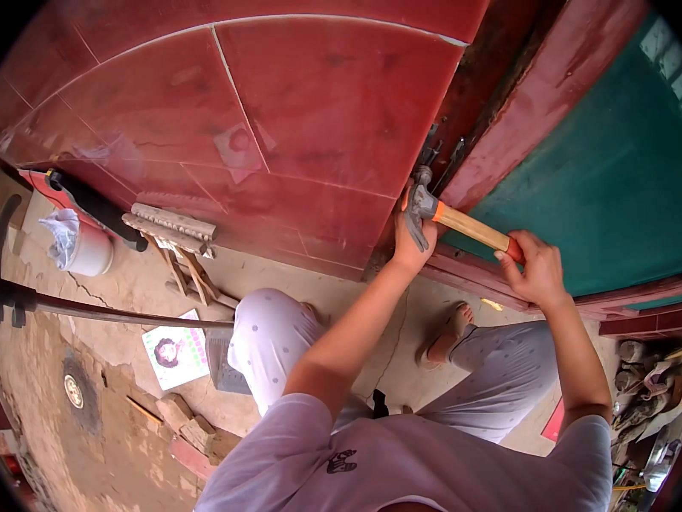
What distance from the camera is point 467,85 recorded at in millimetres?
210

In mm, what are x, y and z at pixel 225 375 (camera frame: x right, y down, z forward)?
(-401, 406, 769)

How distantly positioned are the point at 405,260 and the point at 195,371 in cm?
84.1

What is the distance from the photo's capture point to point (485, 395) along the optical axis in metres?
0.385

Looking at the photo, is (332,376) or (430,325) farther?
(430,325)

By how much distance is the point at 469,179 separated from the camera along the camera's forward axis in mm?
289

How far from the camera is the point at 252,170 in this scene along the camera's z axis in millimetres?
740

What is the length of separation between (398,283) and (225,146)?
2.250 feet

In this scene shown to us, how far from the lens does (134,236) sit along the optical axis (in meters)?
0.811

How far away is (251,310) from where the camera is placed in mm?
370

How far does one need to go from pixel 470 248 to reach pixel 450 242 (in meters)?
0.054

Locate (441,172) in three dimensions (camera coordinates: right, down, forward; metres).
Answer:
(0.151, -0.128, 0.363)

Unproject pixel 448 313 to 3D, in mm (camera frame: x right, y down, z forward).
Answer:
(364, 193, 821)

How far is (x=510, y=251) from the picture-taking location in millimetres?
308

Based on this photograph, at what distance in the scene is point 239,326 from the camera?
36.5 cm

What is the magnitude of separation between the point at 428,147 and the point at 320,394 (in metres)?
0.376

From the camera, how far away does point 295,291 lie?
856 millimetres

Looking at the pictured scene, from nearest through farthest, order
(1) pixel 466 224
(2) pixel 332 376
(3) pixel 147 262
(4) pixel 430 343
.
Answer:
(1) pixel 466 224, (2) pixel 332 376, (4) pixel 430 343, (3) pixel 147 262

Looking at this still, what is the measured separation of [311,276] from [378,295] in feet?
1.729

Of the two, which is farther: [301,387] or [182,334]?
[182,334]

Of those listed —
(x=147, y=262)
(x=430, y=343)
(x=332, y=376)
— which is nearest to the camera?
(x=332, y=376)

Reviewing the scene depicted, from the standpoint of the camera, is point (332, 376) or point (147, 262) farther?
point (147, 262)

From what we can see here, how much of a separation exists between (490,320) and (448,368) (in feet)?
0.785
